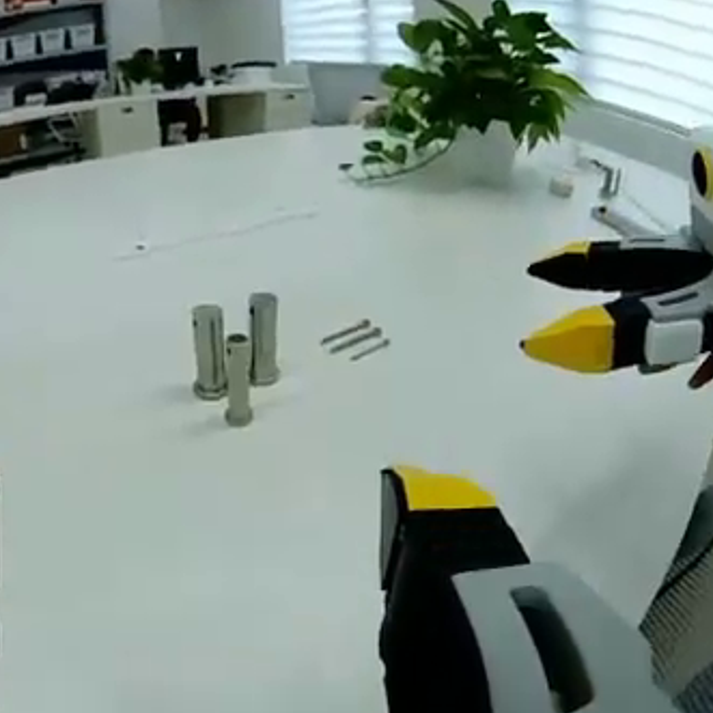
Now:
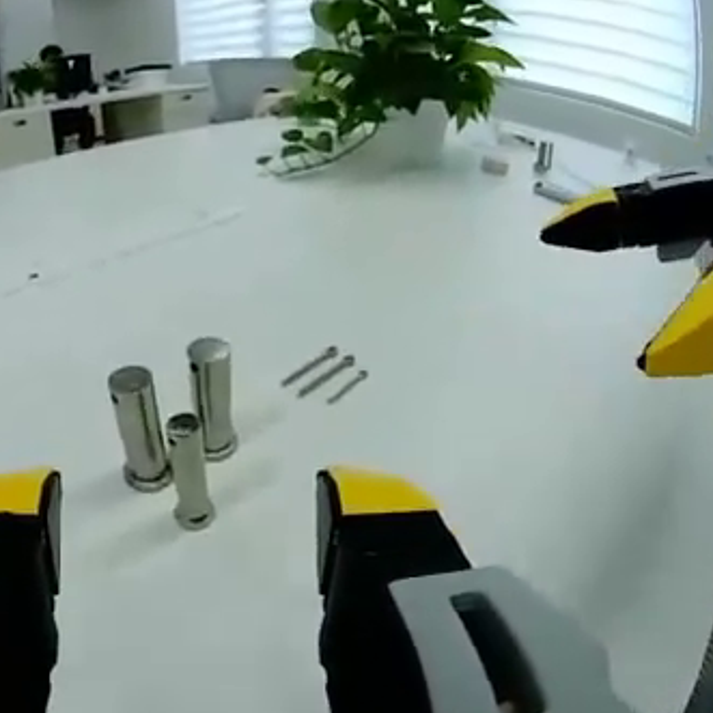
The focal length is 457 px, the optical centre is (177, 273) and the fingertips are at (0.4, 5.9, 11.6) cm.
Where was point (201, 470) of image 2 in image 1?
[246, 385]
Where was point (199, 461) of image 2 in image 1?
[245, 376]
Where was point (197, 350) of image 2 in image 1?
[254, 299]
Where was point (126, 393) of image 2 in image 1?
[202, 321]
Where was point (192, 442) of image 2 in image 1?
[242, 355]
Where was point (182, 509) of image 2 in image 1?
[230, 412]
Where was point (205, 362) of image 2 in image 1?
[259, 310]
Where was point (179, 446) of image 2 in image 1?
[233, 358]
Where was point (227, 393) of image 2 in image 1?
[274, 334]
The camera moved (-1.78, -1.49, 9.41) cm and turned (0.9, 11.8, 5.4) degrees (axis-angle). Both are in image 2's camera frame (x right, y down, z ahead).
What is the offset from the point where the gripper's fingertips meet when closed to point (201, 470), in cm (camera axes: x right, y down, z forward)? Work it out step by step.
Match in image 1: (246, 385)
Lens distortion: too large to triangulate
Estimated depth: about 17.4 cm
Right of the camera: about 1.0 cm
Down from the camera: about 8.0 cm
From the fingertips = (right, down, depth) - fingertips = (1.0, 8.0, 17.4) - (0.4, 5.9, 11.6) = (0.6, 2.1, 5.8) cm
Between the fingers? no
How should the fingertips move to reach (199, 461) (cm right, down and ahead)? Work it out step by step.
Match in image 1: (245, 376)
Lens distortion: too large to triangulate
Estimated depth: about 17.0 cm
Right of the camera: about 0.9 cm
Down from the camera: about 7.4 cm
From the fingertips = (right, down, depth) - fingertips = (0.9, 7.4, 17.0) - (0.4, 5.9, 11.6) = (0.5, 1.5, 5.4) cm
Between the fingers? no
